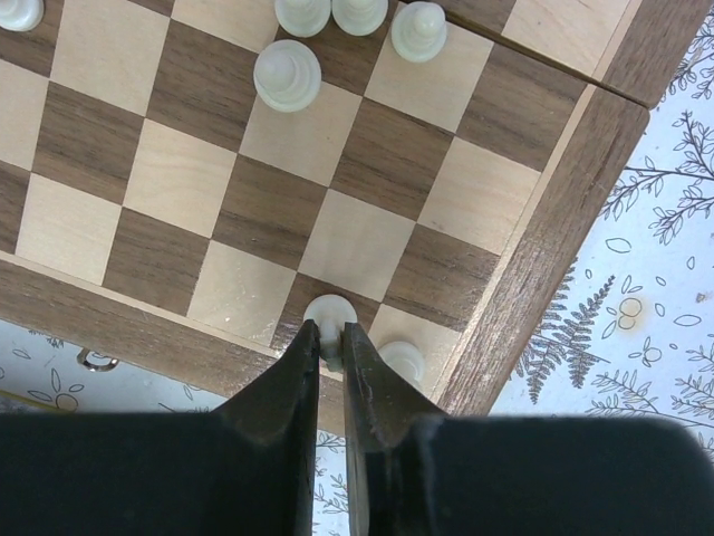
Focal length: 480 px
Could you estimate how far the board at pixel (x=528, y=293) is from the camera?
16.7 cm

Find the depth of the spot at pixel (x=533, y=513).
3.0 cm

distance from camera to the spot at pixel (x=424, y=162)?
15.4 cm

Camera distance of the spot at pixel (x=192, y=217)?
15.7 cm

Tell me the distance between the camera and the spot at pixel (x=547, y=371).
20.4 cm

